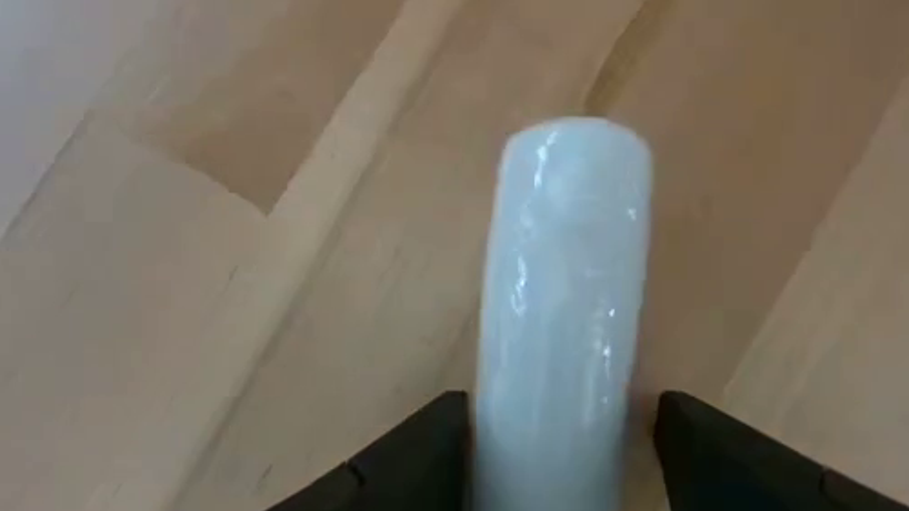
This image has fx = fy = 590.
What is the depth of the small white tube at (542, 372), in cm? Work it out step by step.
Real span ≈ 2.4 cm
Endpoints: (478, 365), (628, 382)
Apparent span = sqrt((628 - 478)^2 + (382 - 365)^2) = 151 px
Distance from the camera = focal length * real span / apparent span = 590 * 2.4 / 151 = 9.4 cm
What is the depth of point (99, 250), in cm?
11.4
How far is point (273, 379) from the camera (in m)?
0.11
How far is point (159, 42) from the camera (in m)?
0.12
